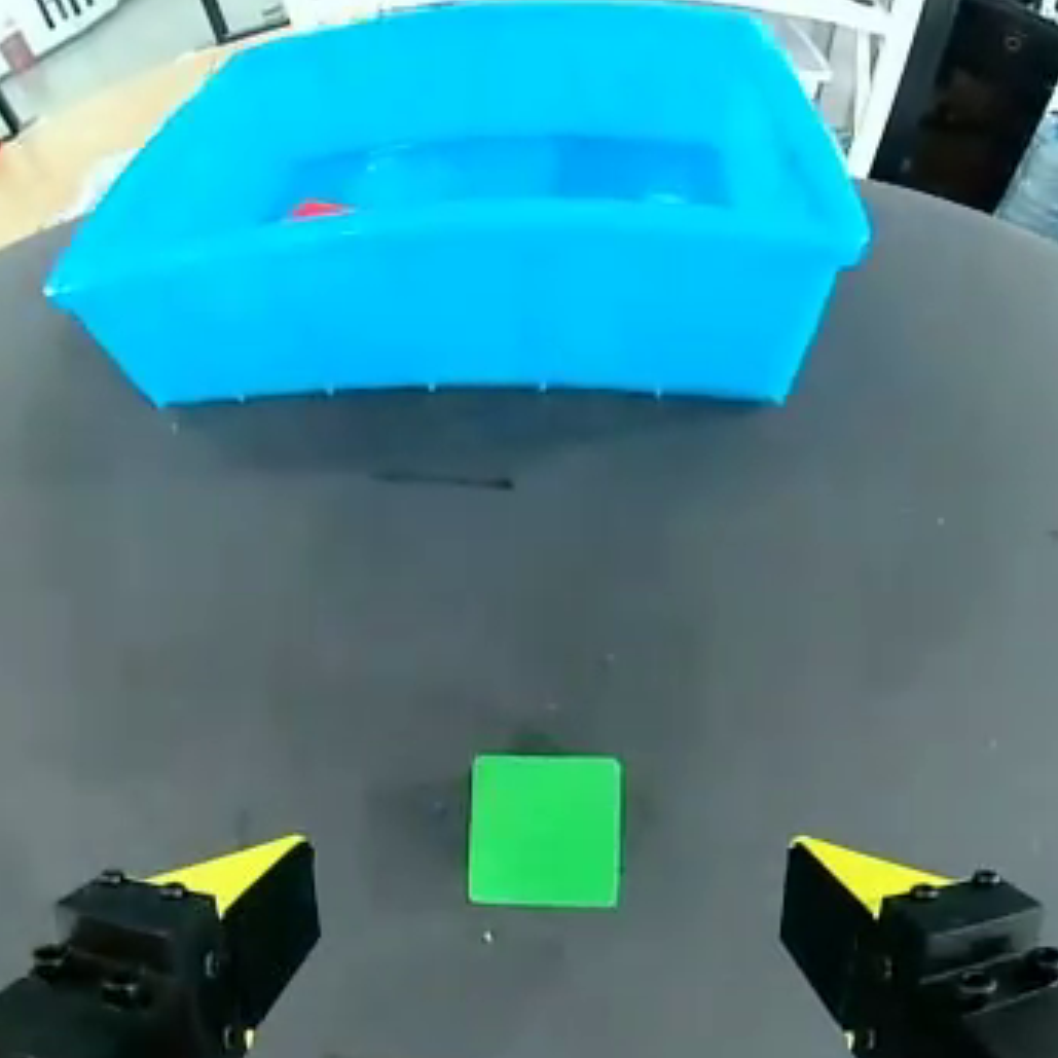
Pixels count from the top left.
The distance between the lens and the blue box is 15.7 cm.
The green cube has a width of 2.9 cm.
